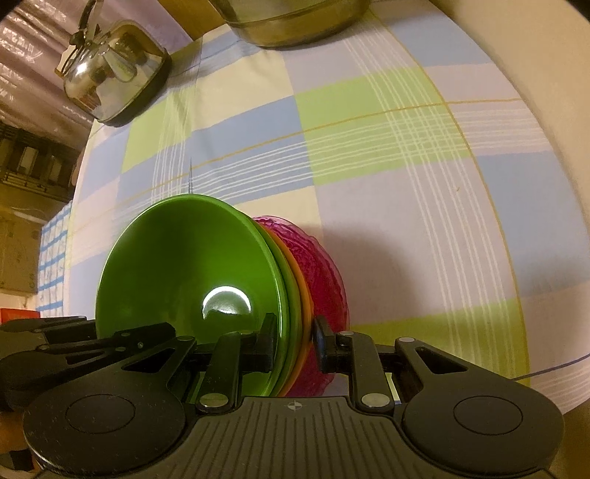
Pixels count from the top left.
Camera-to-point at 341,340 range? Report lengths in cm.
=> 9.9 centimeters
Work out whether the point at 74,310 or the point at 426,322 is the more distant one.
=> the point at 74,310
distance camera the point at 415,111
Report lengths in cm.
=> 26.4 centimeters
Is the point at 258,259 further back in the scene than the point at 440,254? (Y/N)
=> N
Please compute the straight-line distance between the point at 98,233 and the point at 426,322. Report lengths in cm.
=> 53.9 centimeters
